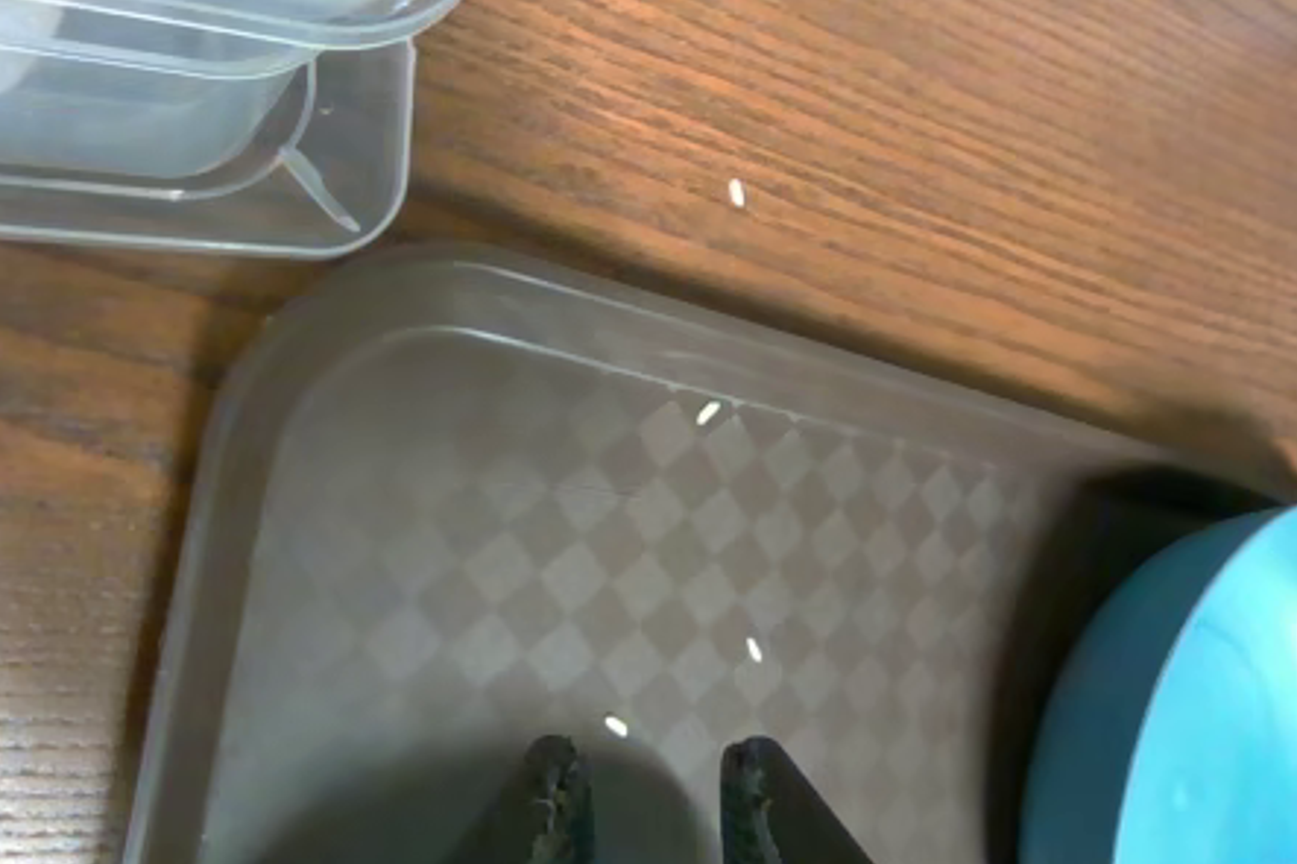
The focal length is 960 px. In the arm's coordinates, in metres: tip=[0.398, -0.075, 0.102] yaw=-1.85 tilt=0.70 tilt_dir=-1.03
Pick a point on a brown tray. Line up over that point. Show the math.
Brown tray: at (578, 505)
Spot straight below the gripper: (374, 632)
Gap right in the picture ≈ 0.044 m
Gap up in the picture ≈ 0.025 m
Picture right, in the arm's axes = (cos(yaw), sin(yaw)) = (cos(-1.85), sin(-1.85)) = (-0.276, -0.961)
Picture up, in the arm's axes = (-sin(yaw), cos(yaw)) = (0.961, -0.276)
Move = gap right × picture right + gap up × picture up = 0.044 × (-0.276, -0.961) + 0.025 × (0.961, -0.276) = (0.012, -0.049) m
Goal = tip + move = (0.398, -0.075) + (0.012, -0.049) = (0.410, -0.124) m
Distance to move = √(0.012² + (-0.049)²) = 0.050 m
Lined up before moving (within 0.02 m)? 0.050 ≥ 0.02, so no
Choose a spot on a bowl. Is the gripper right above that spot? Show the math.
Bowl: at (1257, 839)
Spot straight below the gripper: (374, 632)
Gap right in the picture ≈ 0.305 m
Gap up in the picture ≈ -0.092 m
Picture right, in the arm's axes = (cos(yaw), sin(yaw)) = (cos(-1.85), sin(-1.85)) = (-0.276, -0.961)
Picture up, in the arm's axes = (-sin(yaw), cos(yaw)) = (0.961, -0.276)
Move = gap right × picture right + gap up × picture up = 0.305 × (-0.276, -0.961) + (-0.092) × (0.961, -0.276) = (-0.173, -0.268) m
Goal = tip + move = (0.398, -0.075) + (-0.173, -0.268) = (0.225, -0.343) m
Distance to move = √((-0.173)² + (-0.268)²) = 0.319 m
Lined up (within 0.02 m)? 0.319 ≥ 0.02, so no
